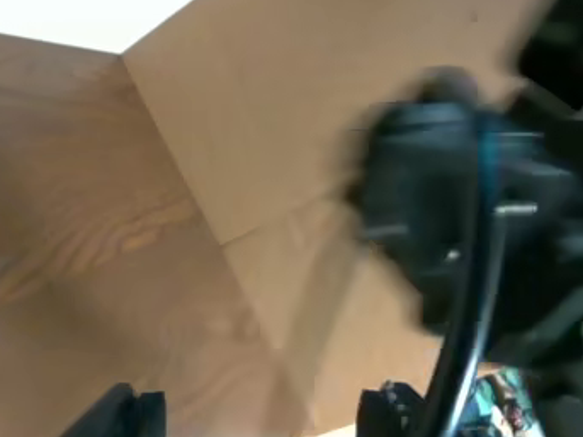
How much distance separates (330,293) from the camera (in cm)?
100.4

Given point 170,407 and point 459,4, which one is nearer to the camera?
point 170,407

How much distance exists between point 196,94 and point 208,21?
129 millimetres

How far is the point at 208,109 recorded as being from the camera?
1.000 metres

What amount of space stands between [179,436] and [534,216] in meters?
0.636

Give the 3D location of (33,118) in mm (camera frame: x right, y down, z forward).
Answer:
(-351, -136, 732)

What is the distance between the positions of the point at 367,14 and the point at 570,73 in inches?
29.71

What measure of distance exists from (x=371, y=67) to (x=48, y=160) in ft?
1.709

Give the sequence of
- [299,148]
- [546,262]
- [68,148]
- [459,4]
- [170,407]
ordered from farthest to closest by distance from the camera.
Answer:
[299,148] → [459,4] → [68,148] → [170,407] → [546,262]

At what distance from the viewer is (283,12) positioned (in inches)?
36.69

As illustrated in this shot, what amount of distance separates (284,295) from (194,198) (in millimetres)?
248

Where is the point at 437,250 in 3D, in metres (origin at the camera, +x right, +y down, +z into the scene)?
(0.046, 0.010, 0.179)

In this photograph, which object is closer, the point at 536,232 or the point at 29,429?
the point at 536,232

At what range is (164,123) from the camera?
1.029 m

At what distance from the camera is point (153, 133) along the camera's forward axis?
39.74 inches

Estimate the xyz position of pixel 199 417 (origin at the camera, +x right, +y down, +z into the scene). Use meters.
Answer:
(-0.129, 0.278, 0.764)

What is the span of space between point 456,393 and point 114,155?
0.854 metres

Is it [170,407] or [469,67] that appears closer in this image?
[170,407]

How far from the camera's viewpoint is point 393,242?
171mm

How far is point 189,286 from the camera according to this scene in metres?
0.888

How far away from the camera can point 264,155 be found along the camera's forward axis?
98.9 centimetres

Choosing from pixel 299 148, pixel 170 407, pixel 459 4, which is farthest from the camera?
pixel 299 148

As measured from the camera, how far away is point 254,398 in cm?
91.3
